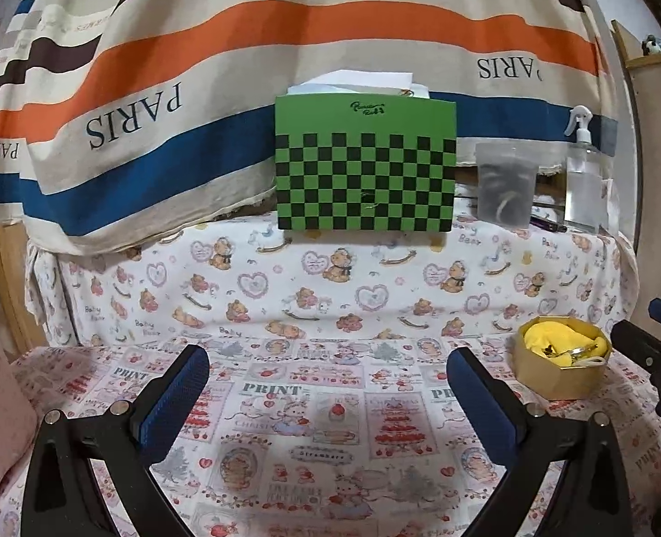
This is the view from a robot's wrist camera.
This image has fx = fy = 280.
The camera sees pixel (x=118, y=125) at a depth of 0.21 meters.
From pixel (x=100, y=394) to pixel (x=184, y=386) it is 0.25 meters.
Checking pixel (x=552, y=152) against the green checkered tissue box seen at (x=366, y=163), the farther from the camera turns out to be pixel (x=552, y=152).
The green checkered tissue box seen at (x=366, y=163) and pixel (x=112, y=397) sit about 0.35 meters from each other.
